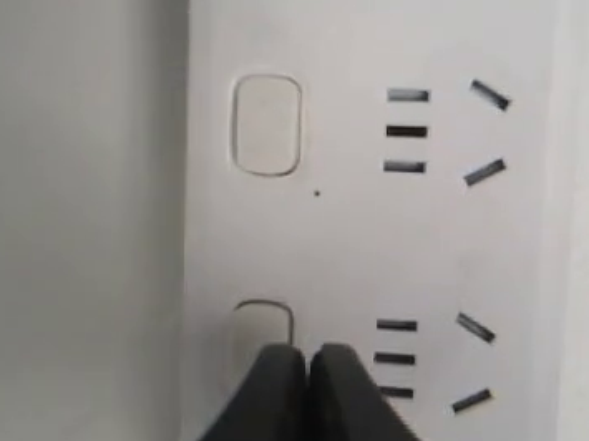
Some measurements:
In this picture, how far from the camera is point 108,14? (Unit: inches) Leave out the unit.
Answer: 7
Point 163,204 is how far from the camera? (Unit: inches) Leave out the unit.
Answer: 7
How much distance separates the camera from point 58,390? (Unit: inches) Leave out the unit.
Answer: 8
I need the actual distance from point 568,392 to point 17,148, not the on-screen one. (Unit: inches) Leave out the unit.
Answer: 5
How far into the scene is point 568,392, counting from the camera? (Unit: inches) Leave out the unit.
Answer: 7
What is the distance between point 163,204 and point 141,425, measured point to point? (Unit: inches) Leave out the unit.
Answer: 2
